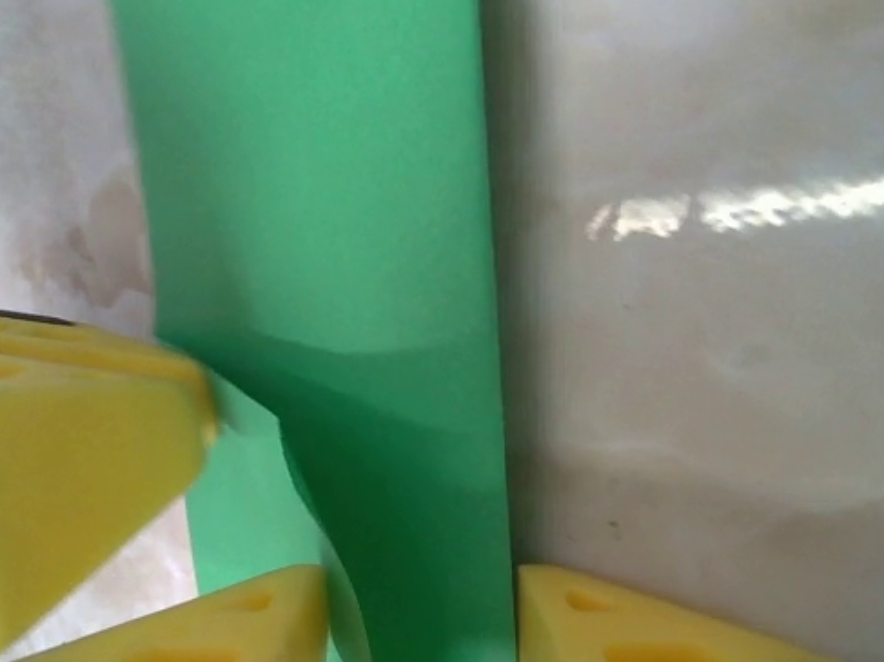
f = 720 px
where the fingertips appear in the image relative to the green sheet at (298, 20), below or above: below
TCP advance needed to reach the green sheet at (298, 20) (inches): 1.4
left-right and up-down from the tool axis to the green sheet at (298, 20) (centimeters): left 1.7; up 6.8
